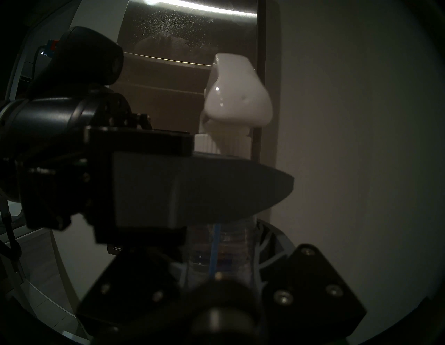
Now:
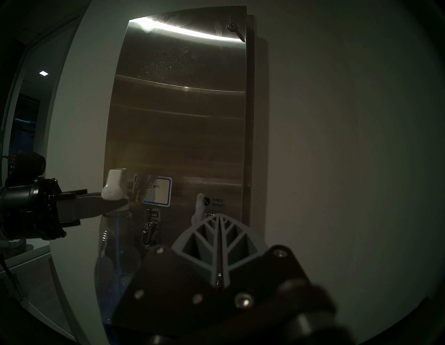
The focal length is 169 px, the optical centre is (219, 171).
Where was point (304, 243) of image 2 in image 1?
[313, 213]
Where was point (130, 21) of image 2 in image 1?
out of view
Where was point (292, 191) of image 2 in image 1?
[303, 158]
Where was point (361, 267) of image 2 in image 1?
[369, 243]
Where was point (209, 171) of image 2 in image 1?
hidden
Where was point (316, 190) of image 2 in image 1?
[327, 158]
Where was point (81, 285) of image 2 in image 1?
[82, 257]
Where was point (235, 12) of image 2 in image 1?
out of view
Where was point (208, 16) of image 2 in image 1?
out of view
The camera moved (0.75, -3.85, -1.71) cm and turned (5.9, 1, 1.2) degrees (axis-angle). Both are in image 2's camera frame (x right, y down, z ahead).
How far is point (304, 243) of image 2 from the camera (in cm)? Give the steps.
Match in image 1: (313, 213)
Lens distortion: too large to triangulate
Estimated depth ≈ 35.6 cm
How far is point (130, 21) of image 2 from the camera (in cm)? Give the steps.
Match in image 1: out of view, so can't triangulate
Estimated depth ≈ 35.8 cm
